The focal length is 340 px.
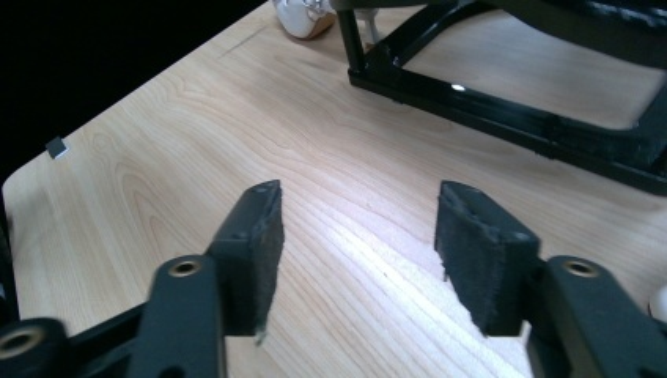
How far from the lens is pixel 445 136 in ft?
0.880

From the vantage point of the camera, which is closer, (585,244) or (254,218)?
(254,218)

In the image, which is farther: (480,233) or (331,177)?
(331,177)

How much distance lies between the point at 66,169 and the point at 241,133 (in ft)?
0.776

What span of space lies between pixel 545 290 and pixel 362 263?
0.522ft

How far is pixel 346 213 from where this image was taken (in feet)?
0.822

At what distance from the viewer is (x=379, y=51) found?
0.344 m

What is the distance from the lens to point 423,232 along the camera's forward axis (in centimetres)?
22.3

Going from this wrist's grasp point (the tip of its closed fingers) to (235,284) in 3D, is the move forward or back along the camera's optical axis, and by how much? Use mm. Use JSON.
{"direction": "back", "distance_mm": 39}

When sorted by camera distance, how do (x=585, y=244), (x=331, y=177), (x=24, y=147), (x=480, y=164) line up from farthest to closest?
(x=24, y=147) → (x=331, y=177) → (x=480, y=164) → (x=585, y=244)

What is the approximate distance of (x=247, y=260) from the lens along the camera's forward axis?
0.072 meters

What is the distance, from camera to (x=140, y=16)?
575 millimetres

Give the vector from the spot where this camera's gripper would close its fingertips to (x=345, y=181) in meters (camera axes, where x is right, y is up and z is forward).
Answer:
(0.002, 0.014, 0.157)

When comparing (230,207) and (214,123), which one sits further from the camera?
(214,123)

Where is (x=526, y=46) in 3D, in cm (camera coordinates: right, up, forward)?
(17.5, 12.9, 30.5)

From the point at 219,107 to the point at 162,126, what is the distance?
0.244 feet

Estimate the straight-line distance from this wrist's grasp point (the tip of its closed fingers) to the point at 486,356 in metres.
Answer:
0.118

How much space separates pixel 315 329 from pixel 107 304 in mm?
174

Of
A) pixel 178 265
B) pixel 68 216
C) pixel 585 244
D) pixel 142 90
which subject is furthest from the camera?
pixel 142 90

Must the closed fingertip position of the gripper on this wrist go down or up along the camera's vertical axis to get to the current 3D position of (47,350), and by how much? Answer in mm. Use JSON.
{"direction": "down", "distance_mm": 18}

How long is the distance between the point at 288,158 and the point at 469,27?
0.230 metres

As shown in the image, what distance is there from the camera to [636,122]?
227 mm

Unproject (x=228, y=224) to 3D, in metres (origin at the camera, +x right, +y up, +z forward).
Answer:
(-0.023, -0.008, 0.078)

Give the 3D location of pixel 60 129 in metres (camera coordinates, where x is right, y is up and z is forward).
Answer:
(-0.435, 0.096, 0.543)

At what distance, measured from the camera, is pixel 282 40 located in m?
0.452

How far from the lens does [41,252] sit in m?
0.325

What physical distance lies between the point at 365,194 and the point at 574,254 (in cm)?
13.3
